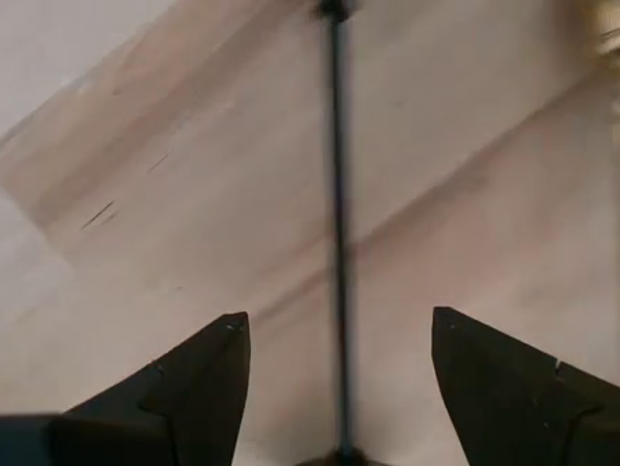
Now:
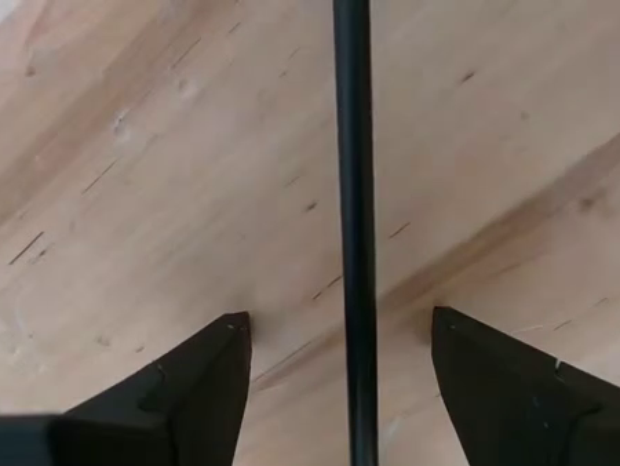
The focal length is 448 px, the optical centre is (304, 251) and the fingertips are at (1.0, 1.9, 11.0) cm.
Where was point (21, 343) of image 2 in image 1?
[85, 286]
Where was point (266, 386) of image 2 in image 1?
[268, 317]
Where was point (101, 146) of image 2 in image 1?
[159, 143]
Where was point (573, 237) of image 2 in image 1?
[467, 211]
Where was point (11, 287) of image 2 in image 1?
[85, 241]
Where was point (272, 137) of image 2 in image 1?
[278, 138]
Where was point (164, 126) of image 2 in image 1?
[205, 130]
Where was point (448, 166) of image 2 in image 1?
[387, 161]
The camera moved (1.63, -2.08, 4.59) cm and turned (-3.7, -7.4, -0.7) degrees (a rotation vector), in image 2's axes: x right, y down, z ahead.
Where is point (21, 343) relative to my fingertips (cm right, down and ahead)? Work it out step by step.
Match in image 1: (85, 286)
Lens distortion: small
Corrected for the turn = (85, 286) rotated by (3.7, 7.4, 0.7) degrees = (153, 254)
Shift in x = 153 - 21 = 132 px
Pixels from centre = 153 - 304 = -151 px
Depth = (focal length × move right - pixels from centre × move ahead) / shift = (448 × 1.63 - (-151) × 4.59) / 132 = (730.24 - (-693.09)) / 132 = 1423.33 / 132 = 10.8 cm
Right of the camera = (x - centre x) × depth / focal length = (21 - 304) × 10.8 / 448 = -6.8 cm
Down from the camera = (y - centre y) × depth / focal length = (343 - 251) × 10.8 / 448 = 2.2 cm
From the fingertips = (right, down, depth) - fingertips = (-6.8, 2.2, 10.8) - (1.0, 1.9, 11.0) = (-7.8, 0.3, -0.2) cm
Would closing now pinch that exact spot? no
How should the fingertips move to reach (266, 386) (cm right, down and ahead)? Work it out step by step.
Match in image 1: (268, 317)
Lens distortion: small
Corrected for the turn = (268, 317) rotated by (3.7, 7.4, 0.7) degrees = (325, 287)
Shift in y = 287 - 386 = -99 px
Pixels from centre = 287 - 251 = 36 px
Depth = (focal length × move down - pixels from centre × move ahead) / shift = (448 × (-2.08) - 36 × 4.59) / (-99) = (-931.84 - 165.24) / (-99) = -1097.08 / (-99) = 11.1 cm
Right of the camera = (x - centre x) × depth / focal length = (266 - 304) × 11.1 / 448 = -0.9 cm
Down from the camera = (y - centre y) × depth / focal length = (386 - 251) × 11.1 / 448 = 3.3 cm
From the fingertips = (right, down, depth) - fingertips = (-0.9, 3.3, 11.1) - (1.0, 1.9, 11.0) = (-1.9, 1.4, 0.1) cm
Would closing now pinch that exact spot? maybe
